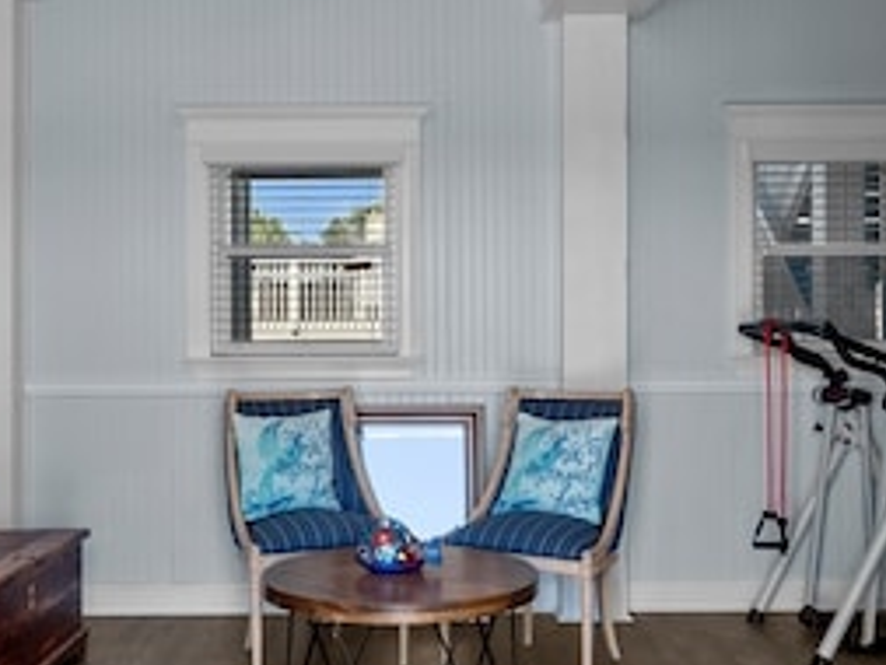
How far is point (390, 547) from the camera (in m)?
3.559
